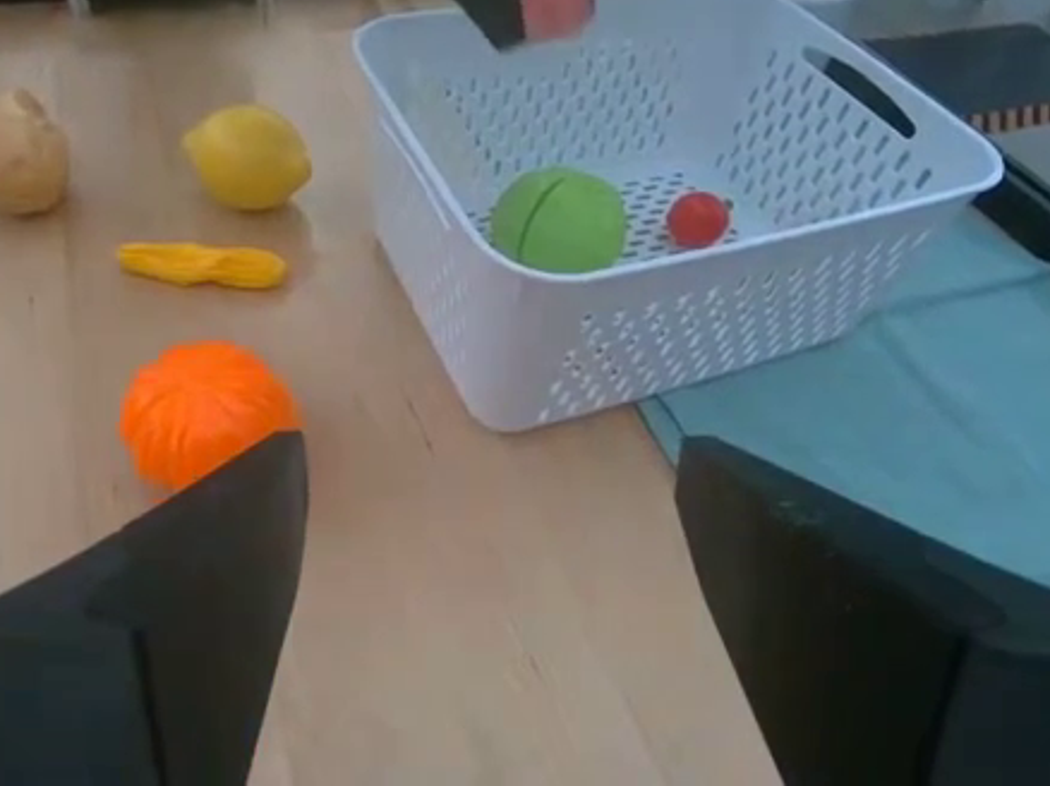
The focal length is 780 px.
Question: Using only one horizontal arrow key, which one, left or right, walks a crosshair from the lemon onto the green ball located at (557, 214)?
A. right B. left
Answer: A

Question: From the camera's view, which side of the green ball should I push, right or left, to slide it away from the lemon?
A. left B. right
Answer: A

